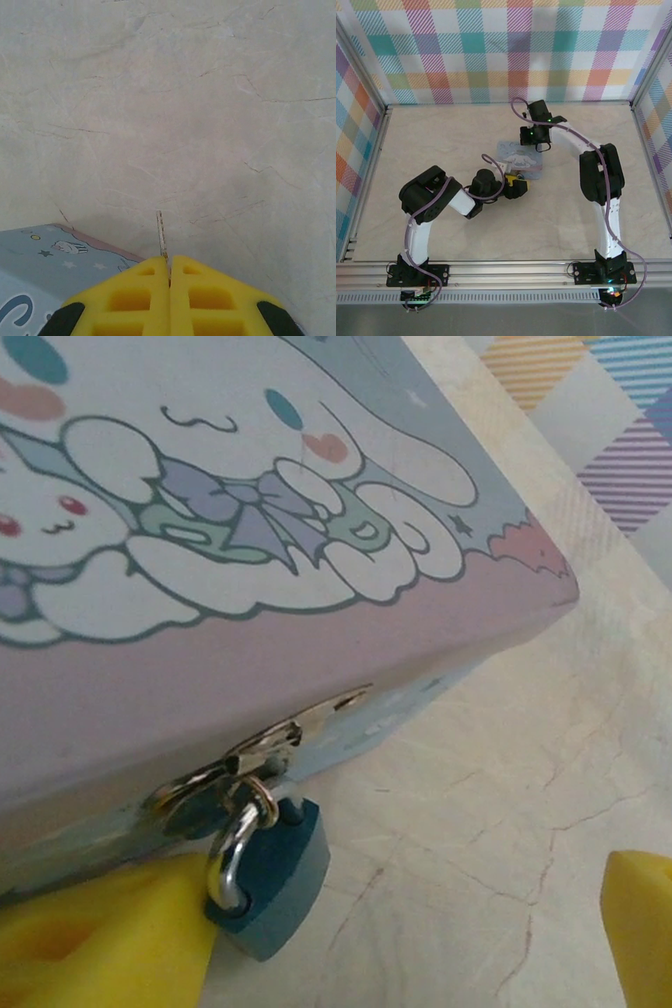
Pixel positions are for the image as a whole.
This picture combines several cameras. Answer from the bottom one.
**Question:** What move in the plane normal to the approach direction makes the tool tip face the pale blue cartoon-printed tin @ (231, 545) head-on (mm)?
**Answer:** 19 to the left / 59 up

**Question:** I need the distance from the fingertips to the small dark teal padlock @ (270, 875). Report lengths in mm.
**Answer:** 23

